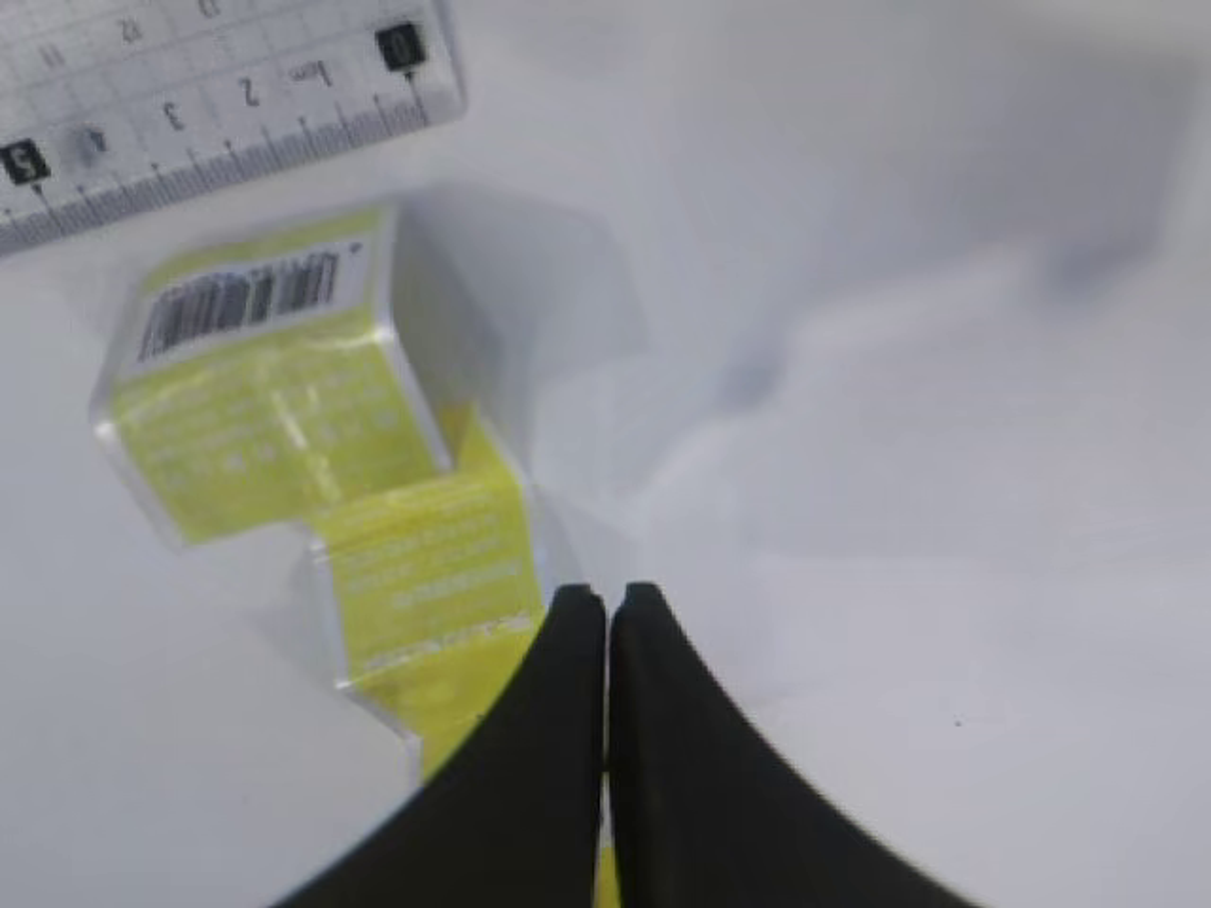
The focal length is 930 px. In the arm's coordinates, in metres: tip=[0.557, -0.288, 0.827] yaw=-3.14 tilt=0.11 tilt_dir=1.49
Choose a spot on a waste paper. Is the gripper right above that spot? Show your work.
Waste paper: pixel (320, 473)
Where the gripper would land: (598, 478)
Offset right in the picture ≈ -0.034 m
Offset up in the picture ≈ 0.021 m
Picture right, in the arm's axes = (cos(yaw), sin(yaw)) = (cos(-3.14), sin(-3.14)) = (-1.000, -0.002)
Picture up, in the arm's axes = (-sin(yaw), cos(yaw)) = (0.002, -1.000)
Move = offset right × picture right + offset up × picture up = -0.034 × (-1.000, -0.002) + 0.021 × (0.002, -1.000) = (0.034, -0.021) m
Goal = tip + move = (0.557, -0.288) + (0.034, -0.021) = (0.591, -0.309) m
Length of the move = √(0.034² + (-0.021)²) = 0.040 m
Lined up (within 0.02 m)? 0.040 ≥ 0.02, so no
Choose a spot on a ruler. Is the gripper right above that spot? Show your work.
Ruler: pixel (209, 103)
Where the gripper would land: (598, 478)
Offset right in the picture ≈ -0.051 m
Offset up in the picture ≈ 0.057 m
Picture right, in the arm's axes = (cos(yaw), sin(yaw)) = (cos(-3.14), sin(-3.14)) = (-1.000, -0.002)
Picture up, in the arm's axes = (-sin(yaw), cos(yaw)) = (0.002, -1.000)
Move = offset right × picture right + offset up × picture up = -0.051 × (-1.000, -0.002) + 0.057 × (0.002, -1.000) = (0.051, -0.057) m
Goal = tip + move = (0.557, -0.288) + (0.051, -0.057) = (0.608, -0.345) m
Length of the move = √(0.051² + (-0.057)²) = 0.076 m
Lined up (within 0.02 m)? 0.076 ≥ 0.02, so no
